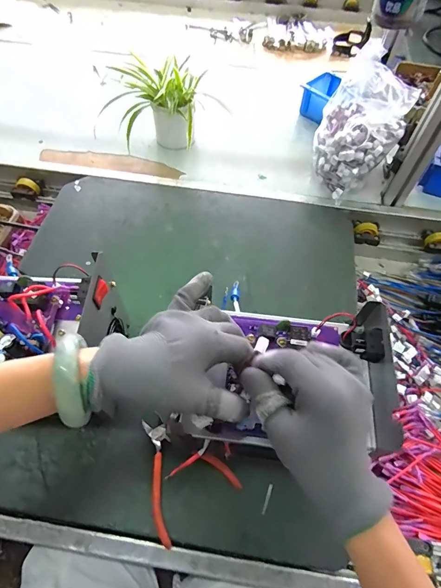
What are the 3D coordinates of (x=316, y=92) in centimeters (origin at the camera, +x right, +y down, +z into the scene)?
(22.6, -47.6, 83.3)

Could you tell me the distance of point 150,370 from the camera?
0.264 metres

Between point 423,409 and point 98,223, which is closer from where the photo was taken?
point 423,409

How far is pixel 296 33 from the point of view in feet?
4.224

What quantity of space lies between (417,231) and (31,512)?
2.689 feet

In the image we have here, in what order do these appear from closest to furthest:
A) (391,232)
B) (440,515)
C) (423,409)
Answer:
(440,515)
(423,409)
(391,232)

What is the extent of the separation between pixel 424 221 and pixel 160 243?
0.552 metres

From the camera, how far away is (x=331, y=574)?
0.407 m

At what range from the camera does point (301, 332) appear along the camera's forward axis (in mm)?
390

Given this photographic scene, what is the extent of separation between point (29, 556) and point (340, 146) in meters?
0.864

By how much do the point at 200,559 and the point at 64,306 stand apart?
34.2cm

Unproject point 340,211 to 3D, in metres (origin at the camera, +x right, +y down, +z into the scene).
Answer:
(0.251, -0.173, 0.742)

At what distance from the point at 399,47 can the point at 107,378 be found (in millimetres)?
1414

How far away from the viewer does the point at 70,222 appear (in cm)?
66.2

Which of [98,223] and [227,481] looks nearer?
[227,481]

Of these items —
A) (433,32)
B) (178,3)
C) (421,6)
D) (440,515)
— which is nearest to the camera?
(421,6)

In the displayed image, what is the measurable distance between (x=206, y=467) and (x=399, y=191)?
0.617 metres

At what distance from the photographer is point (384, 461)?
20.42 inches

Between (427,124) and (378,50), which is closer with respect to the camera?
(427,124)

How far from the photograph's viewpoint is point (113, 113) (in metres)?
0.758

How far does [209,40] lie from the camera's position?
1.254m

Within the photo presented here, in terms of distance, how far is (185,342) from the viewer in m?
0.283

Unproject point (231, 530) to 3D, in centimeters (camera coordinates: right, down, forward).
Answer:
(1.4, 29.1, 43.5)
